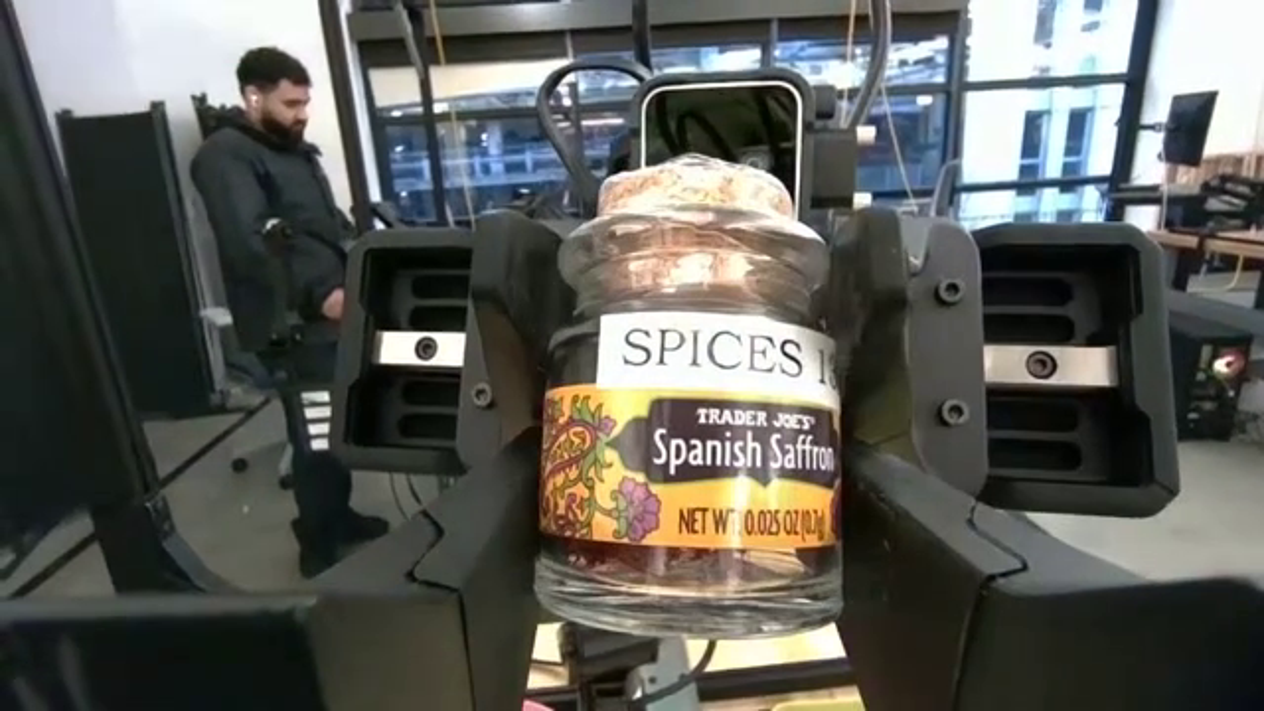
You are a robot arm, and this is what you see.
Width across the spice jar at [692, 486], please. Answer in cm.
About 3.8 cm

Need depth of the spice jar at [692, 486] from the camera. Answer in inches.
About 2.9 in

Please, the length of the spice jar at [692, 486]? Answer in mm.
About 59 mm

